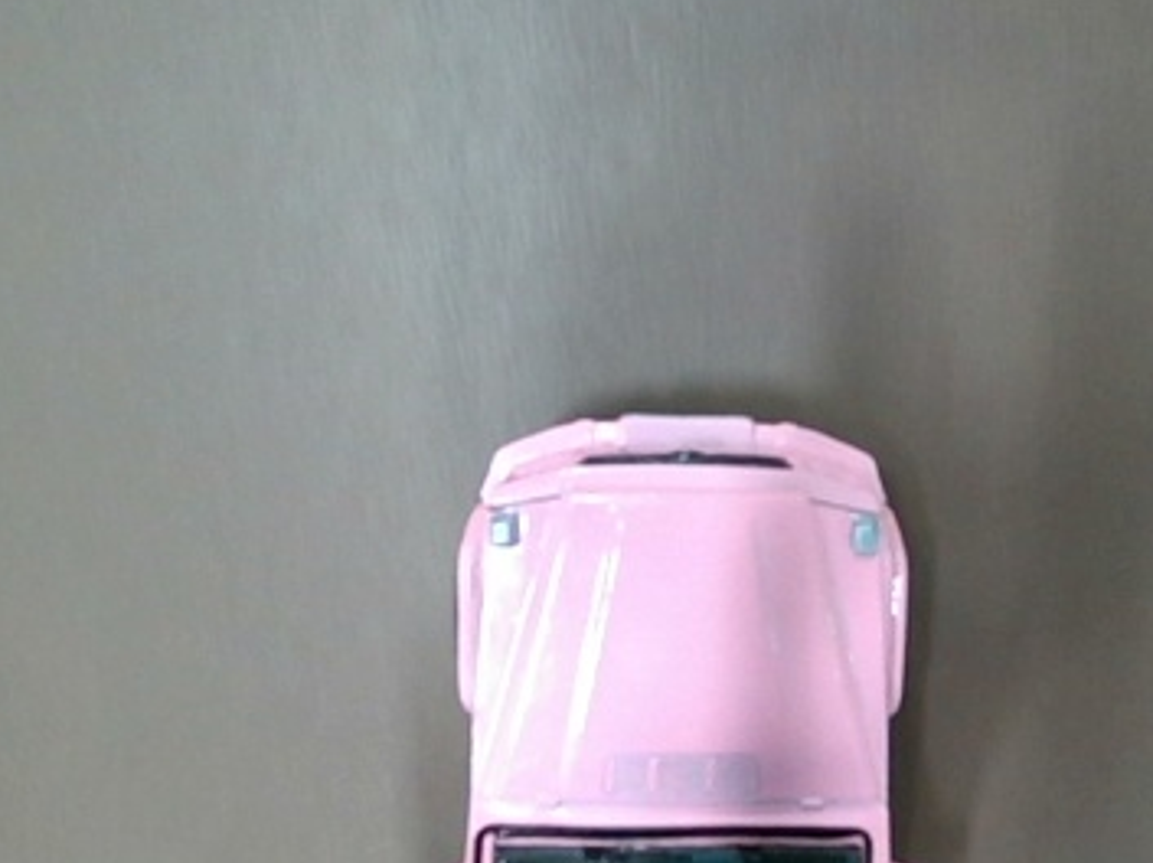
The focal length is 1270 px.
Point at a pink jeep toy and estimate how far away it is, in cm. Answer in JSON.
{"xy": [684, 583], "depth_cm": 13.4}
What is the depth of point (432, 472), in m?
0.159
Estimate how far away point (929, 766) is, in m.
0.165
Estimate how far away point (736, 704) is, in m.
0.133
